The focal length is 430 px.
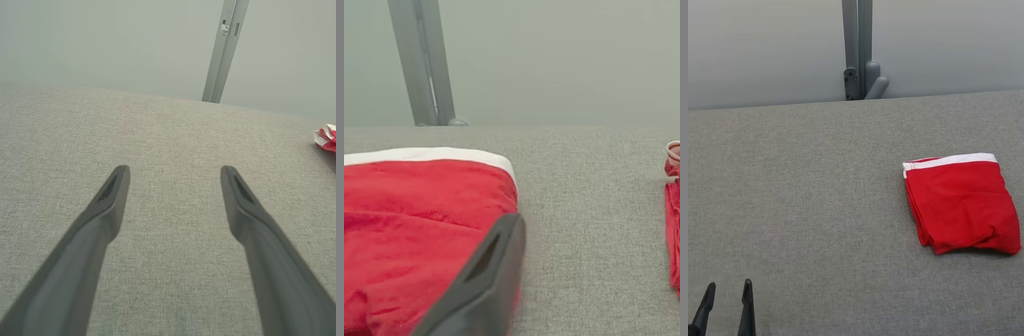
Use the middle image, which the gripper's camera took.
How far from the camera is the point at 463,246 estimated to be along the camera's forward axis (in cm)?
23.6

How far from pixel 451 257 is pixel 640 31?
0.595 m

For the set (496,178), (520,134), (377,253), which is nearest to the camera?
(377,253)

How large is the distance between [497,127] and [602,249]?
233 mm

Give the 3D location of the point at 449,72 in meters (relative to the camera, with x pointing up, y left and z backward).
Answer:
(0.162, 0.103, -0.782)

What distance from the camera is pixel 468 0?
71.7 centimetres

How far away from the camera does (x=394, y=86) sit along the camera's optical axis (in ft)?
2.600

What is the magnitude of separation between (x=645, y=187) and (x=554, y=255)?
11.2cm

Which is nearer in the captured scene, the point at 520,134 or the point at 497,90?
the point at 520,134

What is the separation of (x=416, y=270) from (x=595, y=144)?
0.250 meters

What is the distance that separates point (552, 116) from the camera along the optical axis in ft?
2.607

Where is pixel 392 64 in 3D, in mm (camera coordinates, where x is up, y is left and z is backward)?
(171, 192, -774)

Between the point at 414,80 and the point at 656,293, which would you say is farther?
the point at 414,80

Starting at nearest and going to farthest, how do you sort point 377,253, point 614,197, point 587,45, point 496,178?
point 377,253 → point 496,178 → point 614,197 → point 587,45

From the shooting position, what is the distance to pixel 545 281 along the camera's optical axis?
0.259 meters

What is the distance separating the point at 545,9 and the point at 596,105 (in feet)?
0.608

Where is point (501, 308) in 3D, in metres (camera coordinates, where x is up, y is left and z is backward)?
(-0.028, 0.002, -0.086)

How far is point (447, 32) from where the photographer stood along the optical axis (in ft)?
2.455

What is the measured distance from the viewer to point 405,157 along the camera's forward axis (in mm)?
300

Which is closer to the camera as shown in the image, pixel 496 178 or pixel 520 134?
pixel 496 178

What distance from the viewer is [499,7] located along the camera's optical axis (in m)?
0.715

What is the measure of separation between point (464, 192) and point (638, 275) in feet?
0.387

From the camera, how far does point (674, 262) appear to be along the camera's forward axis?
254 millimetres
